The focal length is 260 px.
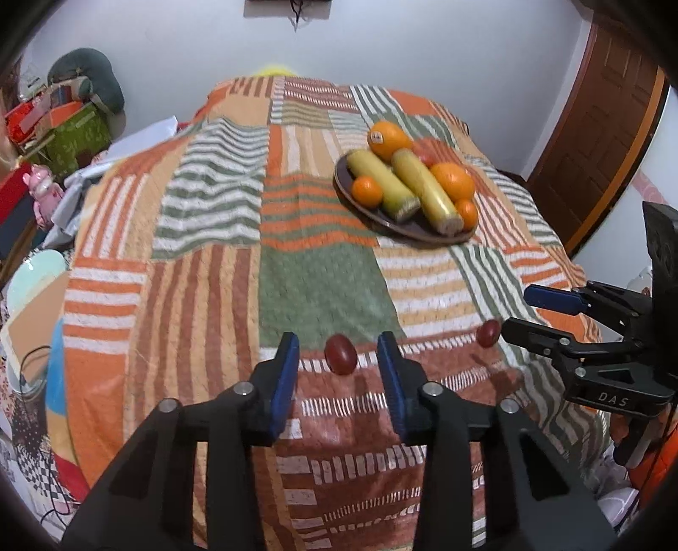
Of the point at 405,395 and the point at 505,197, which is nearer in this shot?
the point at 405,395

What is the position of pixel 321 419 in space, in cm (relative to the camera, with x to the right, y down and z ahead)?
(-1.1, 8.7, 13.9)

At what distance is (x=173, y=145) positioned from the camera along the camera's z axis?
0.289 metres

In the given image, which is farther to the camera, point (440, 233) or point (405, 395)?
point (440, 233)

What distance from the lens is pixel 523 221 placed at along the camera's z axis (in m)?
0.360

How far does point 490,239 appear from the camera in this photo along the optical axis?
313 millimetres

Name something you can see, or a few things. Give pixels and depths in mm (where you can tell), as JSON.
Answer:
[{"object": "pink toy", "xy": [43, 191]}, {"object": "wooden door", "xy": [593, 140]}, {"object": "dark plate", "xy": [384, 221], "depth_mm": 254}]

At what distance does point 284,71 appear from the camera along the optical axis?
101.3 cm

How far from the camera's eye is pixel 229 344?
0.537 ft

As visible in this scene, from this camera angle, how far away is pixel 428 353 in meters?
0.180

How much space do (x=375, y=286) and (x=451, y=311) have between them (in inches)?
2.90

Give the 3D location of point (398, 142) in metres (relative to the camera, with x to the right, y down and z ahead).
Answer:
(0.072, -0.161, 0.286)

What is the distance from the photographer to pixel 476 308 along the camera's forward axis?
0.731ft

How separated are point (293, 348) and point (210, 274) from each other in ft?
0.402

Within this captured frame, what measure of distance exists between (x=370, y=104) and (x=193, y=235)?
21.29 inches

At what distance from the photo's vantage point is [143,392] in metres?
0.135

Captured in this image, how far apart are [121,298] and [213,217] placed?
4.91 inches

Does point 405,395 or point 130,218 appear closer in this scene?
point 405,395
